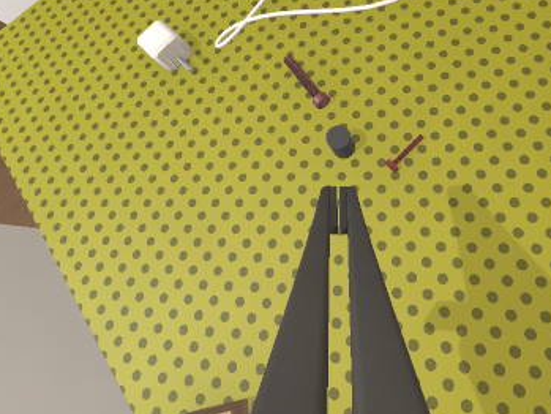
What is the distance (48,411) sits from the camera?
49.2cm

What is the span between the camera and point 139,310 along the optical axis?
0.287 metres

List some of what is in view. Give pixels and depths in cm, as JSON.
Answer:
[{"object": "bolt", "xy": [403, 154], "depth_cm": 22.8}, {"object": "charger", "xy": [166, 46], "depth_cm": 29.3}, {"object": "cap", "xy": [340, 141], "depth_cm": 22.9}]

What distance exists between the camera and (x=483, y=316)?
204mm

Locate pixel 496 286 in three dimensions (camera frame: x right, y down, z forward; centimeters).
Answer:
(13.3, 4.7, 20.3)

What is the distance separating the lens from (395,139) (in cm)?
23.8

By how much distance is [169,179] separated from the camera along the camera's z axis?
0.299 meters

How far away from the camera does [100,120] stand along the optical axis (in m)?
0.335

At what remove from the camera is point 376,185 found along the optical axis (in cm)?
23.9

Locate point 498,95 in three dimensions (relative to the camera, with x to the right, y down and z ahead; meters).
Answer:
(0.155, -0.077, 0.216)

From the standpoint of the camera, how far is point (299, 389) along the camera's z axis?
7.6cm
